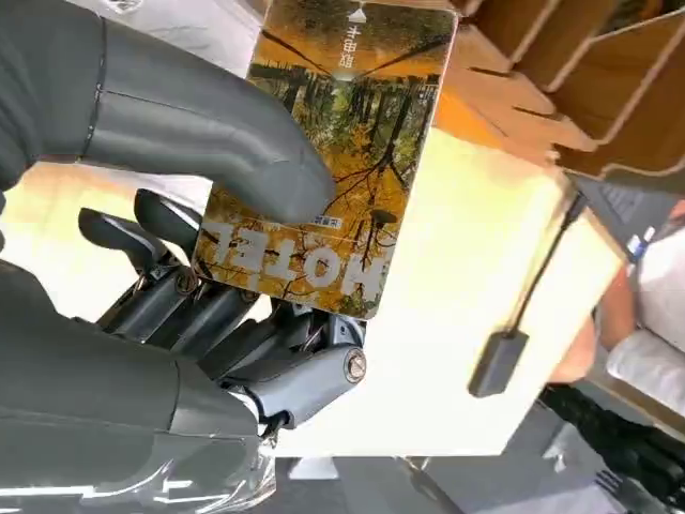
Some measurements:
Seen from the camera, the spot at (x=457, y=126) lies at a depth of 26.2 centimetres.
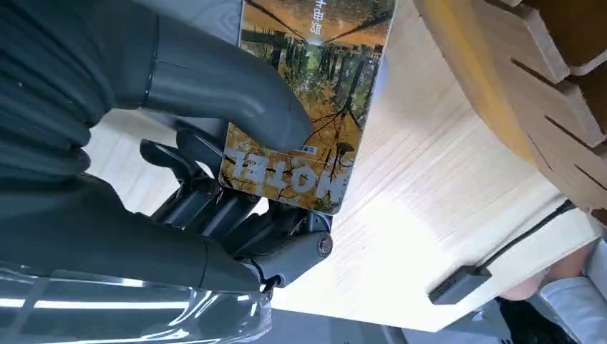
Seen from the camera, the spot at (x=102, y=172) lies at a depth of 18.4 centimetres.
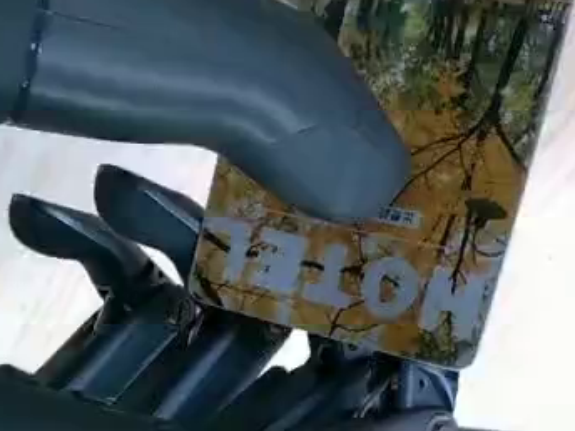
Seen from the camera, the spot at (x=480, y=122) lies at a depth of 11.9 centimetres.
